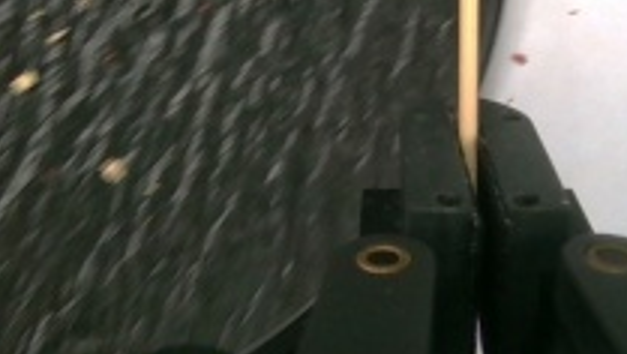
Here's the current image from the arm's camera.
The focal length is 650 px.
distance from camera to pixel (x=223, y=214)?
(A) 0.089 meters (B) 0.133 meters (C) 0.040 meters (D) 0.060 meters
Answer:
B
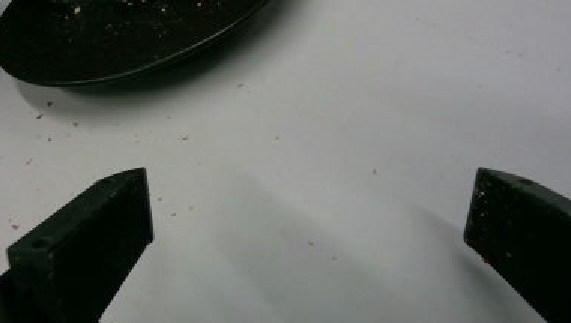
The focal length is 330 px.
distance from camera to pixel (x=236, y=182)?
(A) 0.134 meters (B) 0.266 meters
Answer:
A
